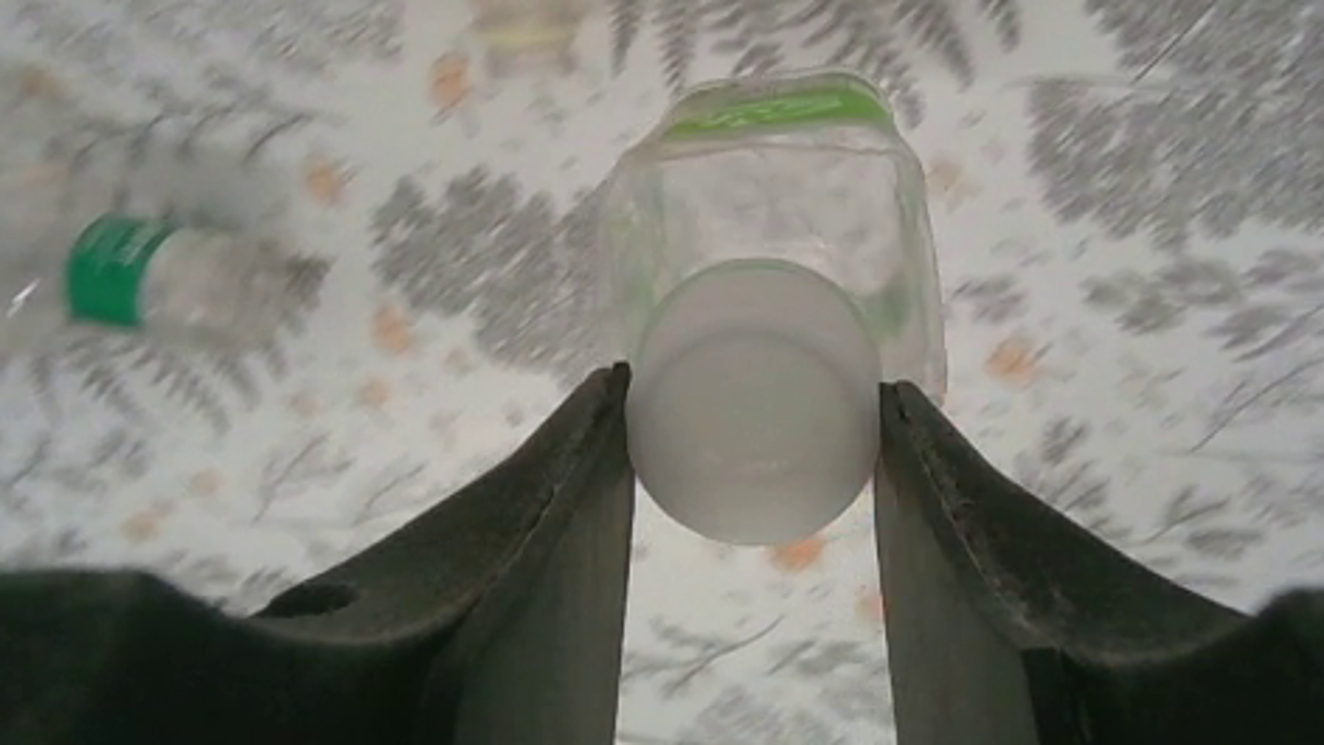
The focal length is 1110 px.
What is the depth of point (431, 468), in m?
0.41
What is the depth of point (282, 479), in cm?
42.8
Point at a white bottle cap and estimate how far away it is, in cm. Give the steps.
Position in the image: (754, 369)
Edge pixels: (753, 262), (753, 543)
Size in pixels = 543 - 262 = 281 px
True size ≈ 3.7 cm
Depth = focal length * true size / size in pixels = 1110 * 3.7 / 281 = 14.6 cm
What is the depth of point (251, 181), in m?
0.39
